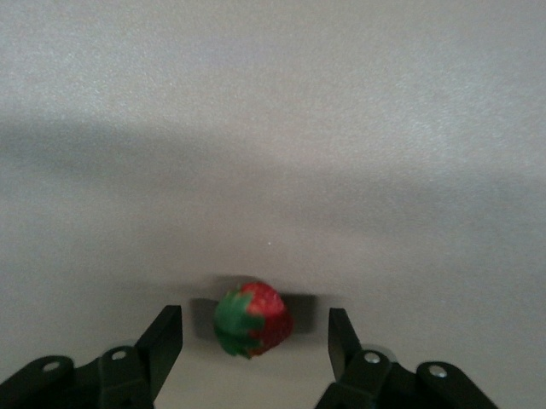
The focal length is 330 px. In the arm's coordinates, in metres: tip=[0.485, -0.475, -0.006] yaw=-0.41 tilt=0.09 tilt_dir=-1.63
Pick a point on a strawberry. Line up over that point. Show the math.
Strawberry: pixel (252, 319)
Spot straight below the gripper: (254, 333)
Gap right in the image ~ 0.001 m
Gap up in the image ~ 0.020 m
Image right, in the arm's axes = (cos(yaw), sin(yaw)) = (cos(-0.41), sin(-0.41)) = (0.917, -0.399)
Image up, in the arm's axes = (-sin(yaw), cos(yaw)) = (0.399, 0.917)
Move = gap right * image right + gap up * image up = 0.001 * (0.917, -0.399) + 0.020 * (0.399, 0.917) = (0.009, 0.018) m
Target = tip + move = (0.485, -0.475) + (0.009, 0.018) = (0.494, -0.457) m
Distance to move = sqrt(0.009**2 + 0.018**2) = 0.02012 m
Lined up to begin with (within 0.02 m)? 0.02012 >= 0.02, so no
